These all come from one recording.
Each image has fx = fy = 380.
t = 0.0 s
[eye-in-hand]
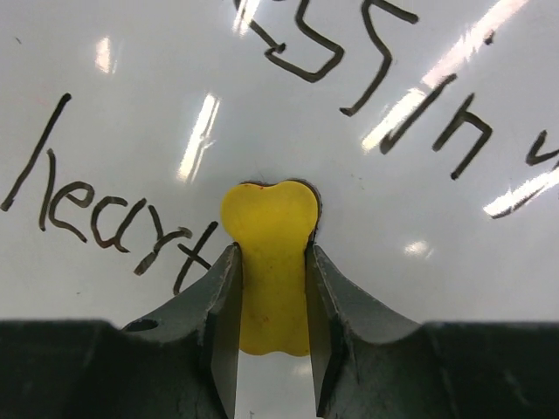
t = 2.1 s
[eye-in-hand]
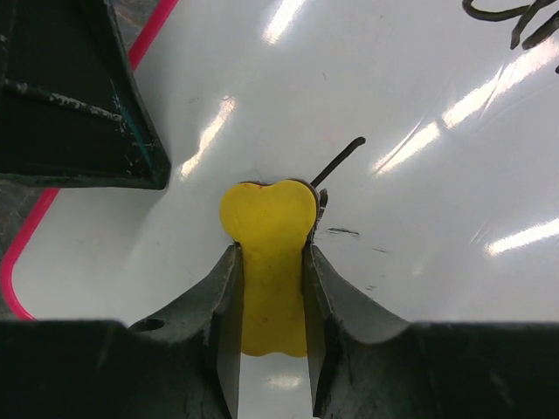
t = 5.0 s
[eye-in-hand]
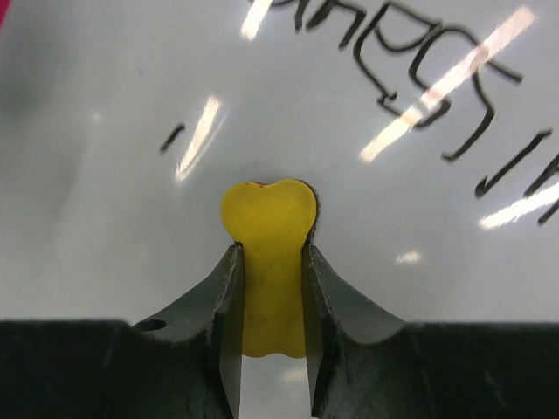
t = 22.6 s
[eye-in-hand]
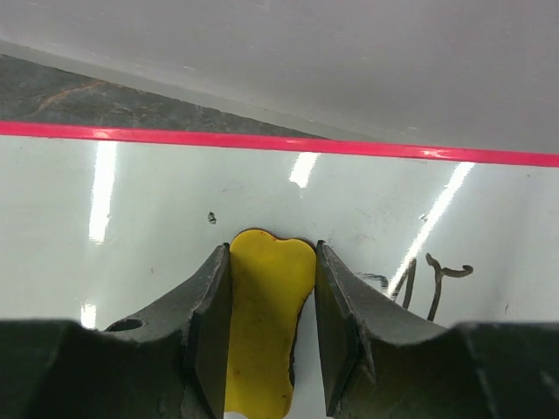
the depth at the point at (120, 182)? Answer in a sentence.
The distance between the lens and the point at (120, 182) is 15 cm.
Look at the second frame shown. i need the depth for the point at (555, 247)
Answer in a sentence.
The z-distance from the camera to the point at (555, 247) is 15 cm.
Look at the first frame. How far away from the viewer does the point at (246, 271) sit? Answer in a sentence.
Measured from the camera, the point at (246, 271) is 14 cm away.
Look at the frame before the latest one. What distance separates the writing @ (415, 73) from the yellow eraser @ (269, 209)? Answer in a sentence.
Measured in 3D, the distance from the writing @ (415, 73) to the yellow eraser @ (269, 209) is 8 cm.
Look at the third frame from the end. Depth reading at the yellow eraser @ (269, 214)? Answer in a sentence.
Relative to the camera, the yellow eraser @ (269, 214) sits at a depth of 14 cm.
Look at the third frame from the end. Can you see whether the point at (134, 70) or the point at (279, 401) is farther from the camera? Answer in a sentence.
Looking at the point at (134, 70) and the point at (279, 401), the one further back is the point at (279, 401).
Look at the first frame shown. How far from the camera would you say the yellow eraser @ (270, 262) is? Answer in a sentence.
The yellow eraser @ (270, 262) sits 14 cm from the camera.
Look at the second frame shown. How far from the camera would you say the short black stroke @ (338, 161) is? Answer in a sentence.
The camera sees the short black stroke @ (338, 161) at a depth of 15 cm.
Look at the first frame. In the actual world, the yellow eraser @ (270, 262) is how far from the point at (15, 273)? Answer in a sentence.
The point at (15, 273) lies at a distance from the yellow eraser @ (270, 262) of about 13 cm.
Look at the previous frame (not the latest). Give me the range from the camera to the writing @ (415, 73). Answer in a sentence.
The writing @ (415, 73) lies at roughly 15 cm from the camera.
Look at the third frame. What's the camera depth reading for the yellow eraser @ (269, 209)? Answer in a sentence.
The yellow eraser @ (269, 209) appears at a camera distance of 14 cm.
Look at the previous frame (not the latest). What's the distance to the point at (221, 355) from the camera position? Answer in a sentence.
The z-distance from the camera to the point at (221, 355) is 7 cm.
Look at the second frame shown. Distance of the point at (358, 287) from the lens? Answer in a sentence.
From the lens, the point at (358, 287) is about 16 cm away.
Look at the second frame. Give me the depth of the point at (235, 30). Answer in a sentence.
Looking through the camera, the point at (235, 30) is about 14 cm away.
